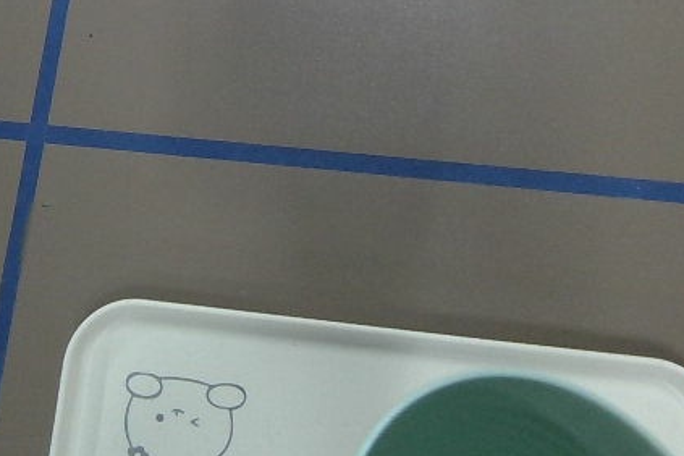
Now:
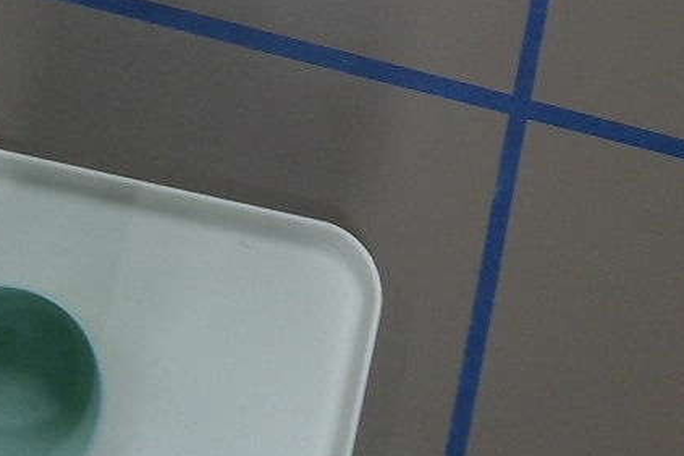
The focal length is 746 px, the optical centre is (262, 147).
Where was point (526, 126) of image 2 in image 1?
out of view
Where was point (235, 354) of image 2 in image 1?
out of view
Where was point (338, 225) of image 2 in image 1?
[666, 358]
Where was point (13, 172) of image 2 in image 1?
[347, 338]
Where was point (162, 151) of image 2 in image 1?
[476, 301]
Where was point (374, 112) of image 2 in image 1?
[681, 235]
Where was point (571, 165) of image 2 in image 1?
out of view
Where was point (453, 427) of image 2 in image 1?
out of view
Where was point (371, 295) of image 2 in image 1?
out of view
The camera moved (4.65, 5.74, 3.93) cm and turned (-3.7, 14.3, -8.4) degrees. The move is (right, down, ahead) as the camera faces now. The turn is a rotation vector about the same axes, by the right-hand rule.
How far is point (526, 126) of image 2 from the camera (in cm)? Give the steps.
Match in image 1: out of view, so can't triangulate
Depth ≈ 37.3 cm
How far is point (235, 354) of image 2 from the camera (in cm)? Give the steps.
Match in image 1: out of view, so can't triangulate
Depth ≈ 33.4 cm
